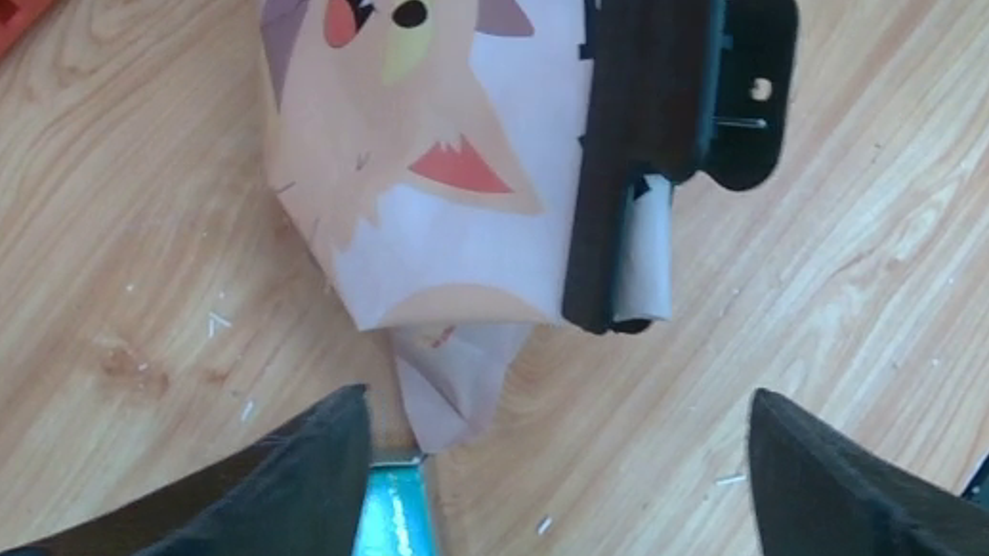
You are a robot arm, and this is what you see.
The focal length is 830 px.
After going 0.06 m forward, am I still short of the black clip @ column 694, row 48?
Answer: no
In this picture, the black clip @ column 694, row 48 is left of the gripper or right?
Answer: right
